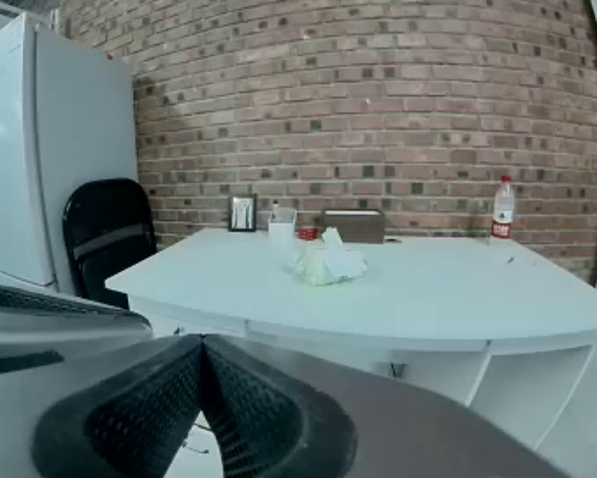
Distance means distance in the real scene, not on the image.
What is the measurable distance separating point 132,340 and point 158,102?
3.847ft

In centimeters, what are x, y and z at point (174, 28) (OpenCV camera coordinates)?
(-46.7, -89.8, 83.6)

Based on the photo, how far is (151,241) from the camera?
1021 millimetres

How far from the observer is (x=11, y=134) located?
414mm

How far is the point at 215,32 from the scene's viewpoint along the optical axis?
83.9 centimetres

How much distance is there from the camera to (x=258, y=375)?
3.02 inches

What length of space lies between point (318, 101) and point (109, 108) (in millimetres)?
788

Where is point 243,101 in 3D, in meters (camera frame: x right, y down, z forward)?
(-0.188, -0.525, 0.918)

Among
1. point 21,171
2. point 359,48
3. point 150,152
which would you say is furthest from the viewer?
point 150,152

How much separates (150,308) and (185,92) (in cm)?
87.8

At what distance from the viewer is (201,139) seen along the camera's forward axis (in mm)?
970

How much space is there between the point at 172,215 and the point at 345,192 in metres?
0.726

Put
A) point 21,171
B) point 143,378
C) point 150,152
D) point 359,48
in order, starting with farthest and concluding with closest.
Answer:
1. point 150,152
2. point 359,48
3. point 21,171
4. point 143,378

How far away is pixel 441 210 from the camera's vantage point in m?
0.974

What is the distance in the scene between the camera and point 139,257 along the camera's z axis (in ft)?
3.060

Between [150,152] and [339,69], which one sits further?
[150,152]

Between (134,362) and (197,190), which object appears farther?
(197,190)

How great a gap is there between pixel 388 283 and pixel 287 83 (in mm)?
751

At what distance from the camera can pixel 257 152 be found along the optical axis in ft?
3.184

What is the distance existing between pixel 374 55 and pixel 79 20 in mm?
1497

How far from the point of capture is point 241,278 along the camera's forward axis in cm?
62.0

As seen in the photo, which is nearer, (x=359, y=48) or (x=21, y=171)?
(x=21, y=171)

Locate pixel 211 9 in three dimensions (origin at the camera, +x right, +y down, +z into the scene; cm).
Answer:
(-28.8, -93.1, 81.0)
